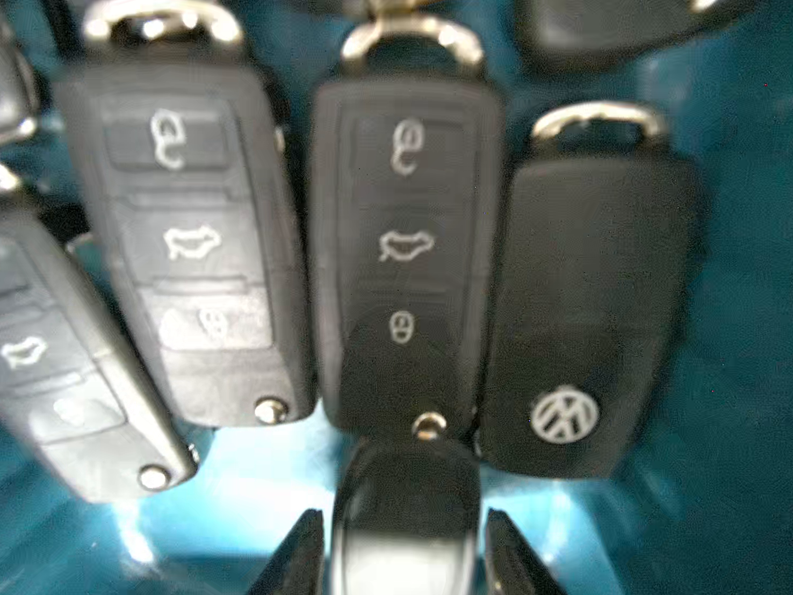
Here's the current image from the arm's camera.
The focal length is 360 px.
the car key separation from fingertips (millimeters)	20
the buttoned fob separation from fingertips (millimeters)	71
